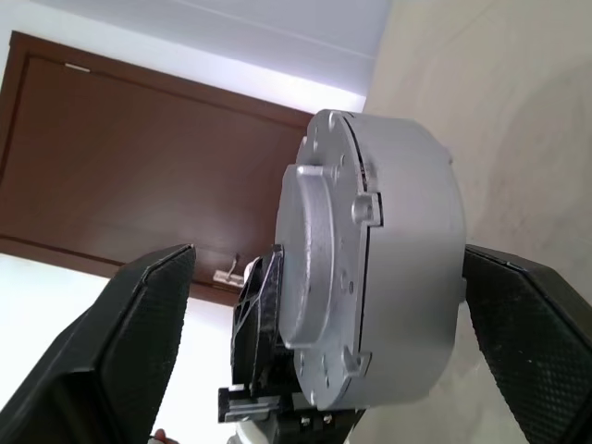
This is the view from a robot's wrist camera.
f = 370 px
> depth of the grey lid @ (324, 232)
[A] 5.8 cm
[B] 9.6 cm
B
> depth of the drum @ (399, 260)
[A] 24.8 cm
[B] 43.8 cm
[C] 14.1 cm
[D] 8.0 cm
D
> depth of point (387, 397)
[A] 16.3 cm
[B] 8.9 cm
B
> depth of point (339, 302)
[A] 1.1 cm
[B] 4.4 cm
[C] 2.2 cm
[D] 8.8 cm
D
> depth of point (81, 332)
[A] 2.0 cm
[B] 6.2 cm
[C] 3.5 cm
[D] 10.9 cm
B
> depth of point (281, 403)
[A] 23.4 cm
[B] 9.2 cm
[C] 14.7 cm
C
